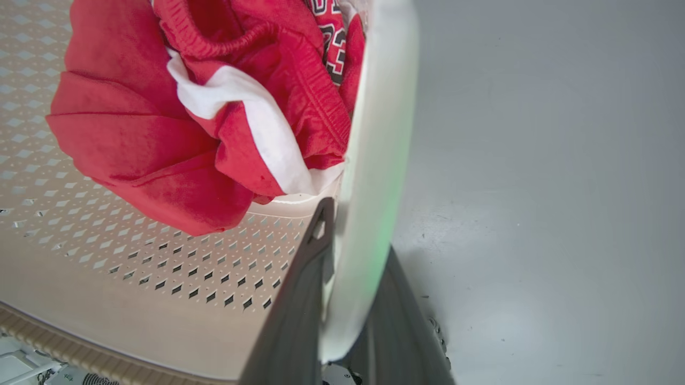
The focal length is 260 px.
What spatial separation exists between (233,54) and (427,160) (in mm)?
282

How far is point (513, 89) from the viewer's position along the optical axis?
316 millimetres

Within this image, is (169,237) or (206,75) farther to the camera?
(169,237)

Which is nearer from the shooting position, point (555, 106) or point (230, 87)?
point (230, 87)

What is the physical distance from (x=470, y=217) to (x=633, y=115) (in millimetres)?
220

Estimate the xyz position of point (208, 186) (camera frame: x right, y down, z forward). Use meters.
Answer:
(-0.093, -0.002, 0.186)

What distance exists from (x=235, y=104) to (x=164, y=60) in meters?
0.059

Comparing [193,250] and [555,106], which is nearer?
[193,250]

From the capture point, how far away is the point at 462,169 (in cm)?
36.2

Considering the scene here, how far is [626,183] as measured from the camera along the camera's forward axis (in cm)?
31.8

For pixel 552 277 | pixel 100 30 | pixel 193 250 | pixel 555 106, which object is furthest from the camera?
pixel 552 277

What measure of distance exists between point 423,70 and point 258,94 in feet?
0.816

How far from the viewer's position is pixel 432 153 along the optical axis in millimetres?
365

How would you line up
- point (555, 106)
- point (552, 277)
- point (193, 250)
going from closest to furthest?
point (193, 250), point (555, 106), point (552, 277)

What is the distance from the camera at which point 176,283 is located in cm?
18.3

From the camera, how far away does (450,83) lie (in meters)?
0.330

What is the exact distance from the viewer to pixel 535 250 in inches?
14.85

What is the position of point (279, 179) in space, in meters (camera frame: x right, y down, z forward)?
(-0.043, -0.006, 0.183)

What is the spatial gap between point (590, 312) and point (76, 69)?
653 mm

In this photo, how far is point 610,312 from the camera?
381 mm

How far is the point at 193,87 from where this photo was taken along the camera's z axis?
0.538 ft

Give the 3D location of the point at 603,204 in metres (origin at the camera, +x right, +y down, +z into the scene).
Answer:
(0.344, 0.021, 0.333)

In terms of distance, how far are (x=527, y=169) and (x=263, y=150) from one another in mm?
340
